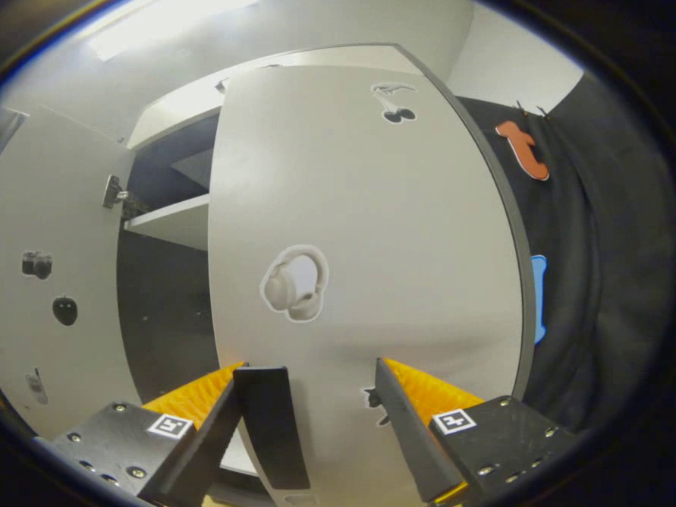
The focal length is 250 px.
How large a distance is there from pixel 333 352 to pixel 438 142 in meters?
0.213

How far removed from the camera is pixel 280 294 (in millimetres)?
160

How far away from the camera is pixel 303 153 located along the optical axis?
0.183m

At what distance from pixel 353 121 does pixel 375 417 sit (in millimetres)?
274

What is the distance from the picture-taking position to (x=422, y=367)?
14.8cm

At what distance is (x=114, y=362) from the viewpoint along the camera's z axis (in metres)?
0.203

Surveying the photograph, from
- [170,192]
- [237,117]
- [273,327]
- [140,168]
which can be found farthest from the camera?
[170,192]

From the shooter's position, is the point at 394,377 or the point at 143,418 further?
the point at 394,377

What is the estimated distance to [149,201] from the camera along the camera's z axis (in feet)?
1.035

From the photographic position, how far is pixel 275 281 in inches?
6.39

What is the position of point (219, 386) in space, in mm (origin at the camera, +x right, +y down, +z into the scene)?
(-62, 82, 102)

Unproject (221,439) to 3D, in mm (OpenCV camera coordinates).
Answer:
(-49, 95, 69)

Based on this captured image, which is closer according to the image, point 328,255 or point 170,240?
point 328,255

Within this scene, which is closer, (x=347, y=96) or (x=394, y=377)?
(x=394, y=377)

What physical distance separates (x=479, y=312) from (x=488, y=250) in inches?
2.11

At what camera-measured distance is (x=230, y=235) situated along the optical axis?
0.171 meters

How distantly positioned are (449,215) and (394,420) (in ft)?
0.517

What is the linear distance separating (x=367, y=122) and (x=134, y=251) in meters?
0.381

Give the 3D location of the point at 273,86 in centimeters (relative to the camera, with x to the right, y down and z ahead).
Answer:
(-6.5, -21.5, 20.7)

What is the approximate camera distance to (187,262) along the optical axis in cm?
41.2

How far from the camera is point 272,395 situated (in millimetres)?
120

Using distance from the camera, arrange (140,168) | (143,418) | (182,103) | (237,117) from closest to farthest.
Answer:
(143,418) < (237,117) < (182,103) < (140,168)

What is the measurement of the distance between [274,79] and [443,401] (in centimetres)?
35.6
